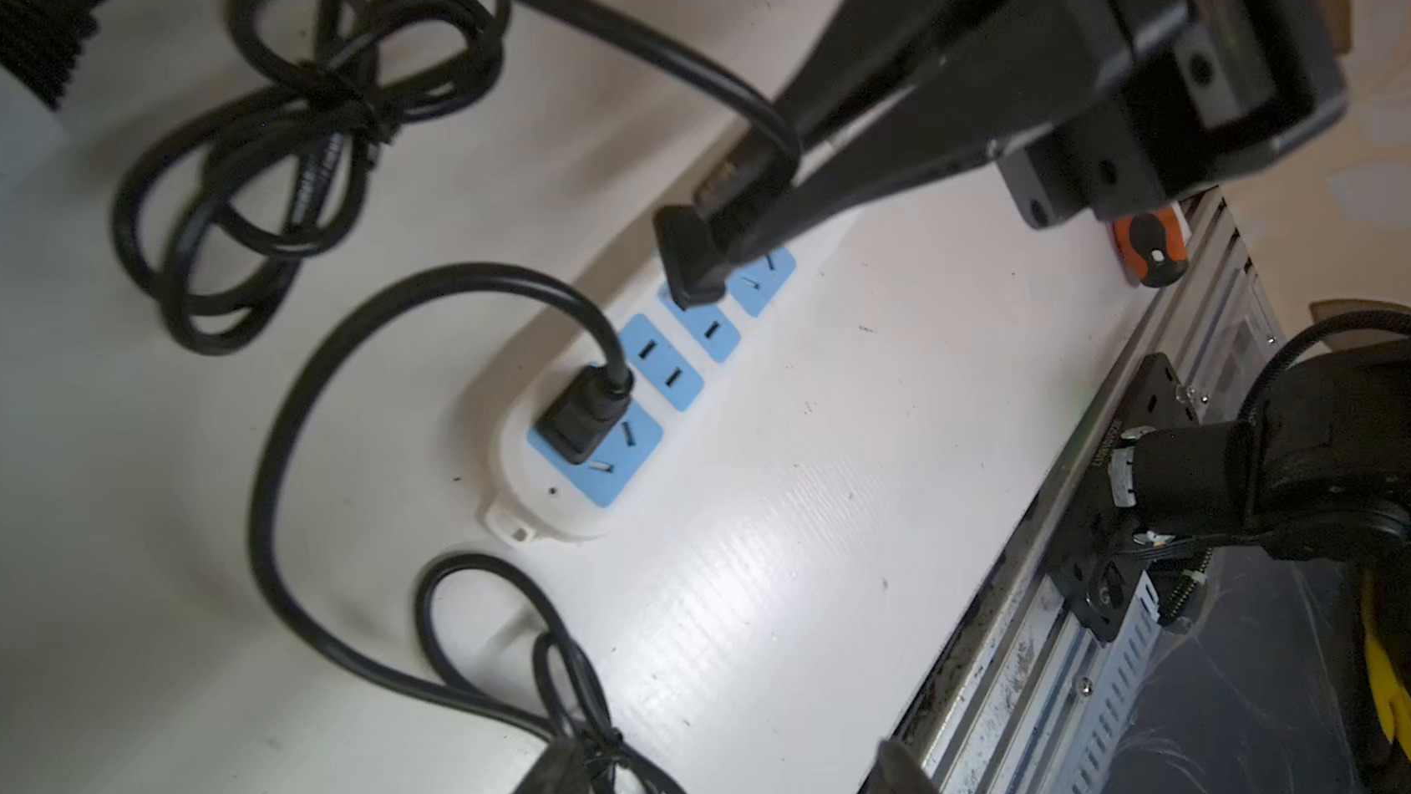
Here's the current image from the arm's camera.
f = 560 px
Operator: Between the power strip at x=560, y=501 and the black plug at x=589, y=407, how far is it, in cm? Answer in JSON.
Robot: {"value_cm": 2.9}
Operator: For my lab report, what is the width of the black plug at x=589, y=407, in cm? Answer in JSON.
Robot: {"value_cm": 1.8}
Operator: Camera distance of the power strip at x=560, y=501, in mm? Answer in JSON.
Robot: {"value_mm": 172}
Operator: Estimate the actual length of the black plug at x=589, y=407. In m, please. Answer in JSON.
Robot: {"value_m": 0.027}
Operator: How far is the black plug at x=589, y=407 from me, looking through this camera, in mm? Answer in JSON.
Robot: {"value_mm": 167}
